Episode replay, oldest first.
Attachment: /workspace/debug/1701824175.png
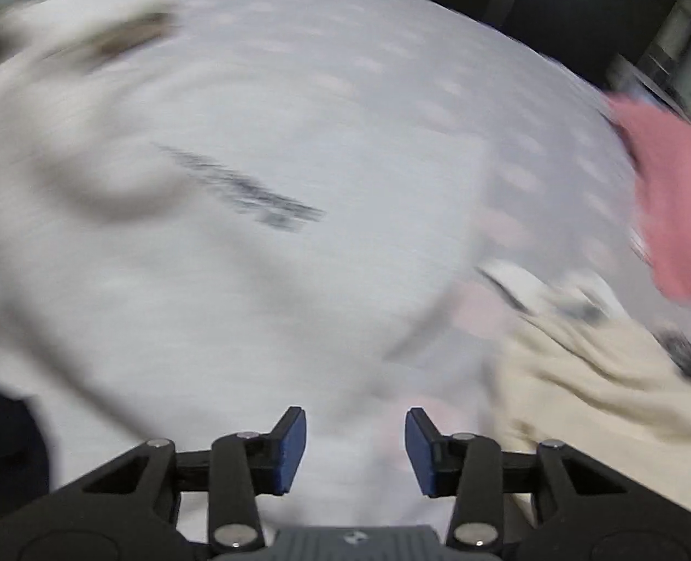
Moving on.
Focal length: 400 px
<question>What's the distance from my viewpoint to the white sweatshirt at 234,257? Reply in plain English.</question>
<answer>I'd say 37.8 cm.</answer>
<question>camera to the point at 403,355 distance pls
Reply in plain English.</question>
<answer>I'd say 36.3 cm.</answer>
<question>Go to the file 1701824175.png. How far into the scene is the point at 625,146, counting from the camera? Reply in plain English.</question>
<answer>Around 93.0 cm.</answer>
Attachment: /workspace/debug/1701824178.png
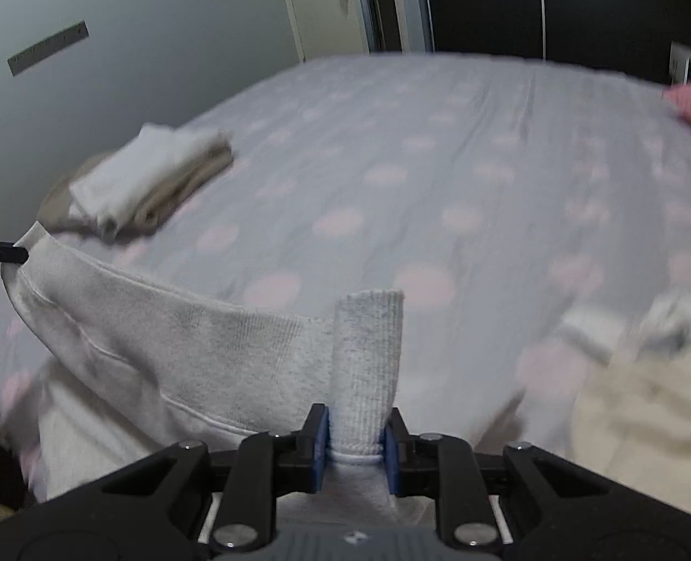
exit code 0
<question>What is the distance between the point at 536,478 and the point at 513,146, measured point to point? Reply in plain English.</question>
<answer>~76.6 cm</answer>
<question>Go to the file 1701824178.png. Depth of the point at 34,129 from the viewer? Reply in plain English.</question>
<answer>Roughly 136.8 cm from the viewpoint.</answer>
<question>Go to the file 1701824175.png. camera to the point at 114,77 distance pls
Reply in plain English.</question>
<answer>Around 53.6 cm.</answer>
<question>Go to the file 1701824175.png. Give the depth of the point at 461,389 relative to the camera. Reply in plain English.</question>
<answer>35.5 cm.</answer>
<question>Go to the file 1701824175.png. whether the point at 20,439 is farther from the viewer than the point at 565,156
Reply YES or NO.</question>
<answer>NO</answer>
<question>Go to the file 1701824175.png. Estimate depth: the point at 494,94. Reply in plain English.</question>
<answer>It's about 81.3 cm away.</answer>
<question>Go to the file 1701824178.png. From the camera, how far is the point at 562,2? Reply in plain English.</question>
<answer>165.7 cm from the camera.</answer>
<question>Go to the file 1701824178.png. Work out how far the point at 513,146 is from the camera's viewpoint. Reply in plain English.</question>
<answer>Maybe 71.3 cm.</answer>
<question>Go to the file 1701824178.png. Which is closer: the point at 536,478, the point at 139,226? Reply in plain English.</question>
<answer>The point at 536,478 is closest.</answer>
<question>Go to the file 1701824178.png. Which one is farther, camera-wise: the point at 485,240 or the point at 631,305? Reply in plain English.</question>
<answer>The farther one is the point at 485,240.</answer>
